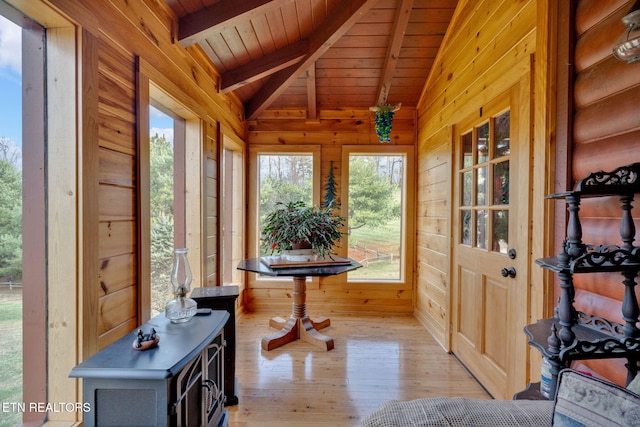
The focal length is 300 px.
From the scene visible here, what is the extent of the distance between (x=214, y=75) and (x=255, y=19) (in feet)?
2.03

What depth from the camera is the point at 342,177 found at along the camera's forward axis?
348 centimetres

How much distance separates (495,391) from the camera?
6.28 feet

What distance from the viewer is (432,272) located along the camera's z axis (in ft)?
9.82

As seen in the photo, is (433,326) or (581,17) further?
(433,326)

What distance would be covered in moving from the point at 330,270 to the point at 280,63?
5.79ft

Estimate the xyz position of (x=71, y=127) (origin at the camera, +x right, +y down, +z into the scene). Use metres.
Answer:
(-0.94, -0.33, 1.13)

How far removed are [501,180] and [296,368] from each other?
199cm

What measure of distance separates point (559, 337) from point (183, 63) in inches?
95.3

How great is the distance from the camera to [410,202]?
3.47m

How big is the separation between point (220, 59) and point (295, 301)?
2.21m

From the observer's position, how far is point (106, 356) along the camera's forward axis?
1.04 metres

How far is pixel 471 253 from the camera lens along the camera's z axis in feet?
7.41

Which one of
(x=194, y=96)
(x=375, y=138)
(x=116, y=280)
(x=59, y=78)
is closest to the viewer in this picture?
(x=59, y=78)

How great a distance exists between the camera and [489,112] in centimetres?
204

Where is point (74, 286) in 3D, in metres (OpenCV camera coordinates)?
(-0.93, 0.28, 1.13)

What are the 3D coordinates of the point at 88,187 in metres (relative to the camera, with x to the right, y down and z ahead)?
(-0.90, -0.10, 1.16)

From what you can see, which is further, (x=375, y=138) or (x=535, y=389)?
(x=375, y=138)

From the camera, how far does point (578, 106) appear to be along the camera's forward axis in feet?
4.24

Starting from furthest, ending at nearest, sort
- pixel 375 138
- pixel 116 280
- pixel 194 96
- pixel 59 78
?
pixel 375 138, pixel 194 96, pixel 116 280, pixel 59 78

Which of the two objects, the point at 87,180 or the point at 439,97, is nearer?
the point at 87,180

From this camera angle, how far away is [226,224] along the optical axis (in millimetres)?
3268

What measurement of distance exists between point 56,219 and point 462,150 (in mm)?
2613
